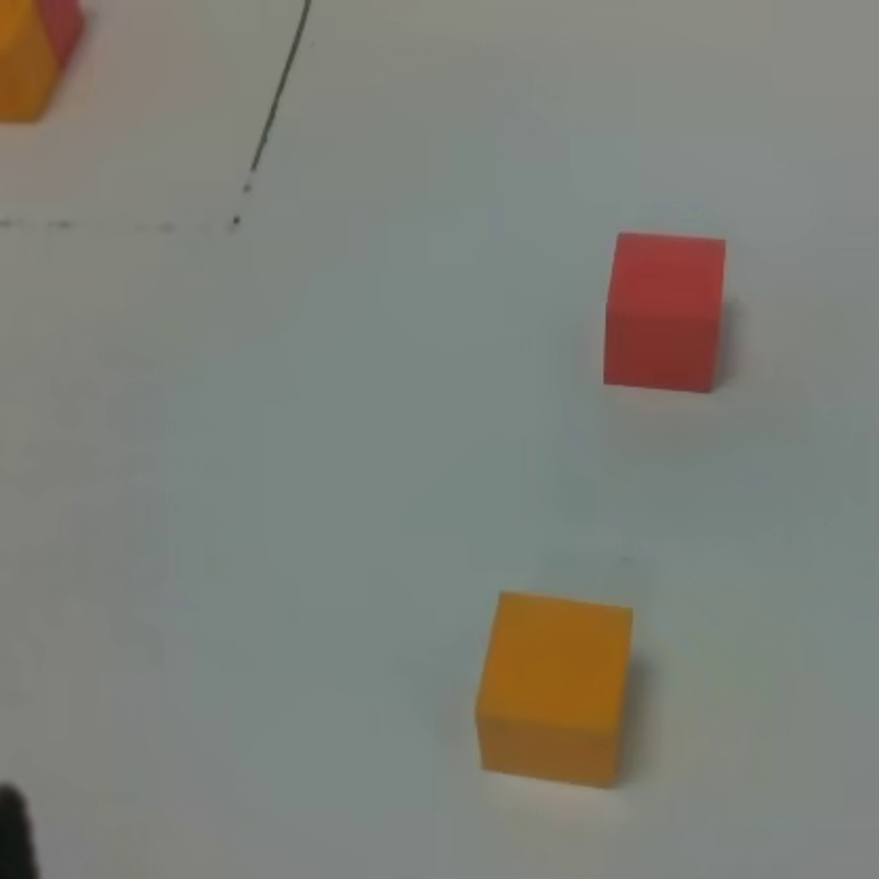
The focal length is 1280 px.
> 20 millimeters wide hole, the orange cube at pixel (556,686) pass or not
Answer yes or no.
no
> 60 millimeters wide hole, the red cube at pixel (665,314) pass or not
Answer yes or no.
yes
> Report the point-to-point distance between the orange cube at pixel (556,686) and the red cube at pixel (665,314). Use millimetres. No need to be exact.
153
> Find the distance between the orange cube at pixel (556,686) and the camera. Use millimetres. No need to be exact.
356
> What's the depth to the red cube at pixel (665,314), in millimetres? No need to be exact.
446
